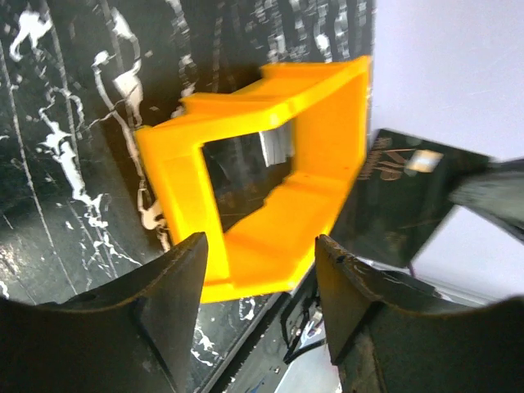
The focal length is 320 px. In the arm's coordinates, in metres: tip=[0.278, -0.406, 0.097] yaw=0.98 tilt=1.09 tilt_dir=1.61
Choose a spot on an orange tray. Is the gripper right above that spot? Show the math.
Orange tray: at (264, 255)
Where the gripper would land: (183, 218)
Gap right in the image: about 0.059 m
Gap up in the image: about -0.043 m
Image right, in the arm's axes = (cos(yaw), sin(yaw)) = (cos(0.98), sin(0.98)) = (0.557, 0.830)
Image up, in the arm's axes = (-sin(yaw), cos(yaw)) = (-0.830, 0.557)
Move = gap right * image right + gap up * image up = 0.059 * (0.557, 0.830) + (-0.043) * (-0.830, 0.557) = (0.069, 0.025) m
Target = tip + move = (0.278, -0.406) + (0.069, 0.025) = (0.347, -0.381) m
Length of the move = sqrt(0.069^2 + 0.025^2) = 0.073 m
Lined up (within 0.02 m)? 0.073 >= 0.02, so no
